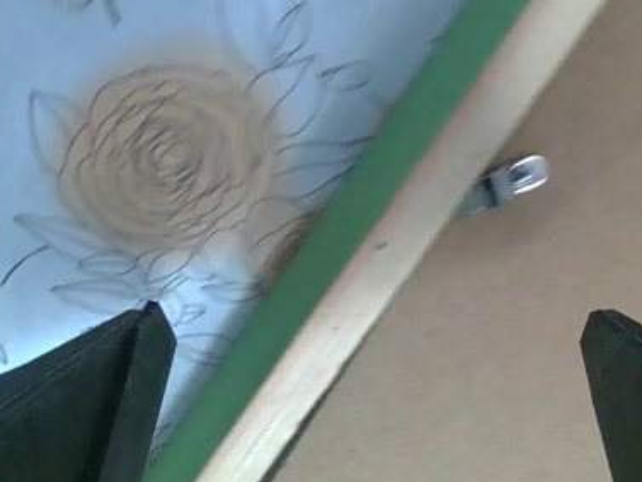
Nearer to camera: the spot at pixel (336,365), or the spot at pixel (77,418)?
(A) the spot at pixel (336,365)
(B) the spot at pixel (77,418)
B
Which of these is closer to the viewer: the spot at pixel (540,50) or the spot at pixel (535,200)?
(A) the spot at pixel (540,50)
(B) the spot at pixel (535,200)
A
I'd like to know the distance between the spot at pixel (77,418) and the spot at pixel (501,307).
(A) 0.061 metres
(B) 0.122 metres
B
